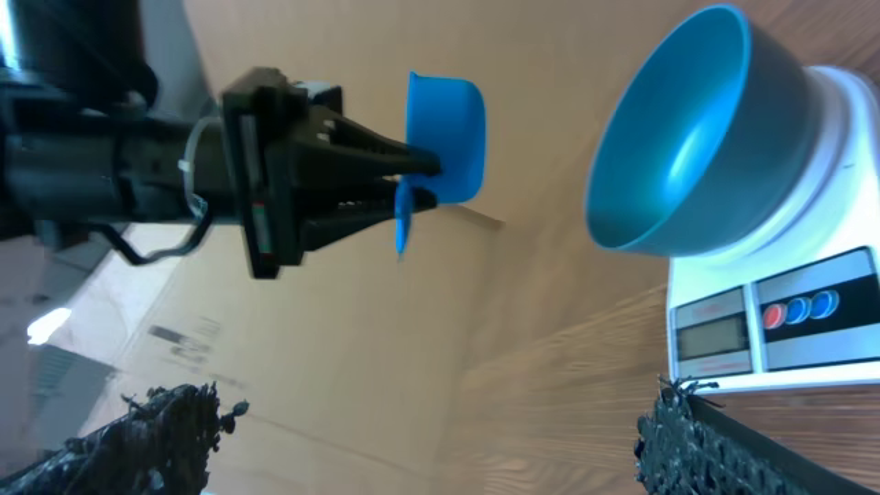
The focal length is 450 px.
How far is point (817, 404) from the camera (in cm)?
23.6
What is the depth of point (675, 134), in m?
0.362
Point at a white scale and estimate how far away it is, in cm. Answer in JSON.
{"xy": [774, 301], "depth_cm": 25.8}
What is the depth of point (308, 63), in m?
0.826
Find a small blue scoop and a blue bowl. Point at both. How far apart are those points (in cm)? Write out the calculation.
Small blue scoop: pixel (444, 101), depth ≈ 26.1 cm
Blue bowl: pixel (710, 167), depth ≈ 23.1 cm
Difference across the image ≈ 14.4 cm
Depth difference = 26.1 - 23.1 = 3.0 cm
Distance = √(difference across the image² + depth difference²) = √(14.4² + 3.0²) = 14.7 cm
